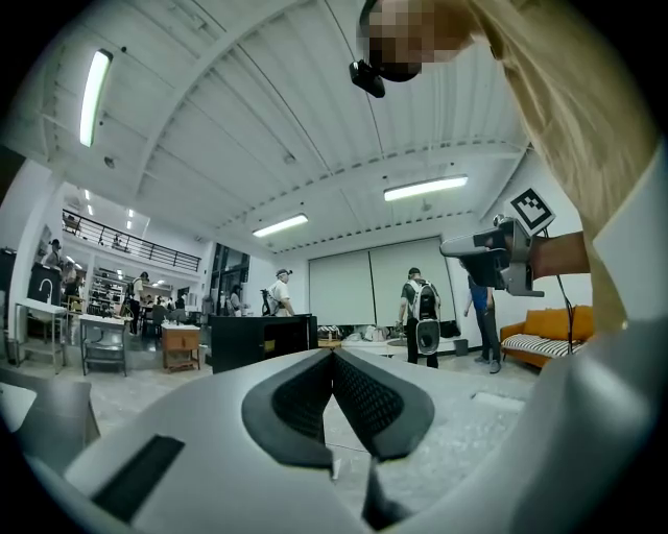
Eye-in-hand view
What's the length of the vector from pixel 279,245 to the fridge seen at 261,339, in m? around 4.070 m
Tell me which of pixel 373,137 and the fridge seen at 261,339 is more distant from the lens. pixel 373,137
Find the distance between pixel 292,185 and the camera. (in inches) around 87.4 in
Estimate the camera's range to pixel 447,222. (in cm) around 316.4 cm
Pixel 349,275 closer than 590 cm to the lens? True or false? true
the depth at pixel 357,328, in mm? around 3687 mm
